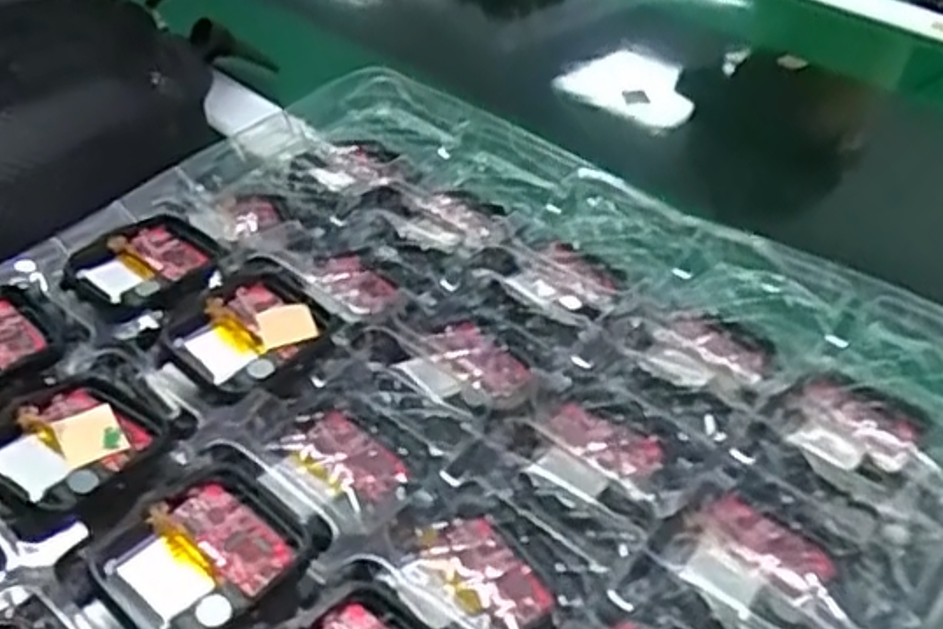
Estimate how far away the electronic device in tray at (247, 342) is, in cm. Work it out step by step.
Opposite edges: (192, 380), (300, 287)
True span ≈ 4.1 cm
Apparent span = √((300 - 192)² + (380 - 287)²) = 143 px
Focal length ≈ 1000 px
Distance = focal length · true span / apparent span = 1000 · 4.1 / 143 = 28.7 cm
